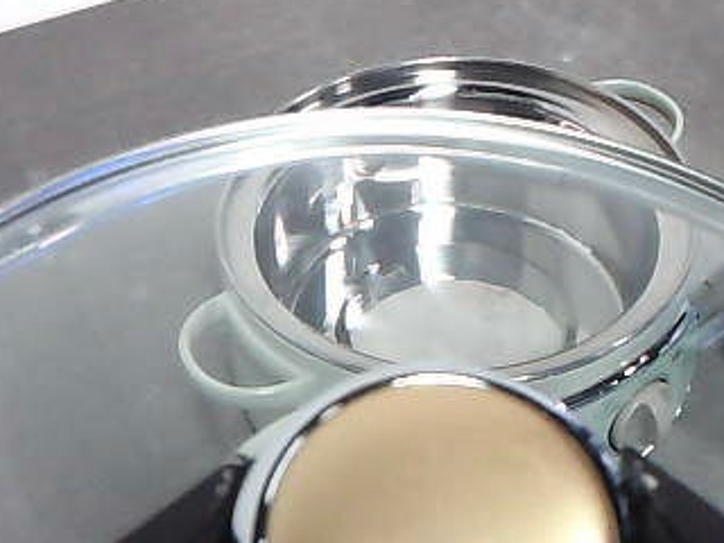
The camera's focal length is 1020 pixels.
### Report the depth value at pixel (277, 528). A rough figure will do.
I'd say 10 cm.

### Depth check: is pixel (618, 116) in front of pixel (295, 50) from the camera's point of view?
Yes.

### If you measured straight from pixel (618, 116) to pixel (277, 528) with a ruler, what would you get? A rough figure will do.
About 47 cm apart.

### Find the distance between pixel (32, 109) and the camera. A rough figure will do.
Roughly 81 cm from the viewpoint.

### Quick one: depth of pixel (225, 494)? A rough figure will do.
Close to 12 cm.

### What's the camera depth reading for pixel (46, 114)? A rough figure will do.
81 cm.

